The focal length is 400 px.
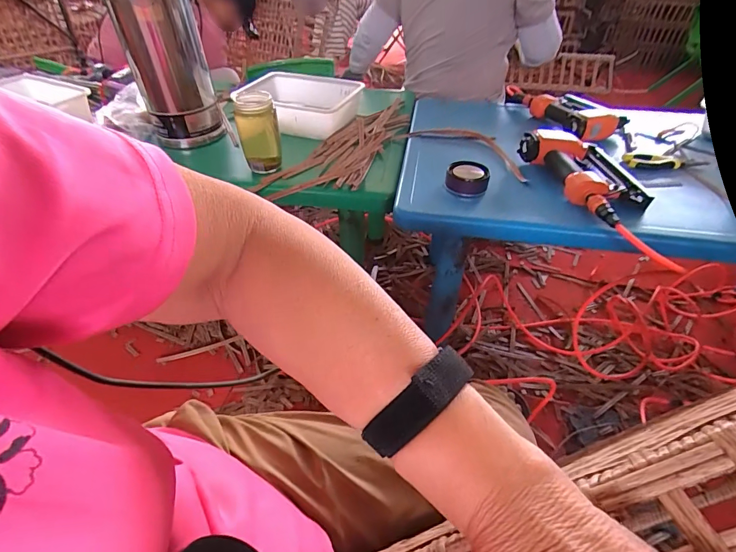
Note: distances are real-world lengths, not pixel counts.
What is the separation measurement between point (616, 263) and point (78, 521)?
142.7 centimetres

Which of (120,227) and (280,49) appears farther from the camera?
(280,49)

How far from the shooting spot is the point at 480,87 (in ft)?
3.648

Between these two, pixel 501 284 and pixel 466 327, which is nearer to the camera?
pixel 466 327

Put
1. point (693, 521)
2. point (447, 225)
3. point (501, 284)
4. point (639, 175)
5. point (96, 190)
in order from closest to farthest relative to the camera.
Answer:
1. point (96, 190)
2. point (693, 521)
3. point (447, 225)
4. point (639, 175)
5. point (501, 284)

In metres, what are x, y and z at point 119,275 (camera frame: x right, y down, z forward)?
(-0.113, 0.000, 0.182)

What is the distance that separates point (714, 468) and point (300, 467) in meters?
0.306

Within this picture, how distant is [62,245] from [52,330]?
60 millimetres

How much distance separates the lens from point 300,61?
1.099 meters

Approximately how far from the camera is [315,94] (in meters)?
0.987

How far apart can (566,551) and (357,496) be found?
0.246 m

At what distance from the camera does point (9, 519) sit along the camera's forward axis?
0.423ft

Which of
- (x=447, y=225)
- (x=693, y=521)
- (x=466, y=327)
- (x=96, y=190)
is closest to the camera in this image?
(x=96, y=190)

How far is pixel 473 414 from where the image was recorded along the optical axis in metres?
0.214

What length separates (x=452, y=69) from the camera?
1115 mm

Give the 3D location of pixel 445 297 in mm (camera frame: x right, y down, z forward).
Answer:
(159, 44, 824)

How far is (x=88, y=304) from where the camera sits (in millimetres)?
184

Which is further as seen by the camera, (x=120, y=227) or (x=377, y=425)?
(x=377, y=425)

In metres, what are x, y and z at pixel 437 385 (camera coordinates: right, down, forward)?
(0.037, 0.057, 0.209)

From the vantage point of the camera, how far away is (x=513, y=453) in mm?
205

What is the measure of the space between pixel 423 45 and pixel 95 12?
1184 millimetres

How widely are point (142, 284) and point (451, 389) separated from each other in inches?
6.50

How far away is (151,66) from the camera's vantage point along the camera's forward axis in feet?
2.430
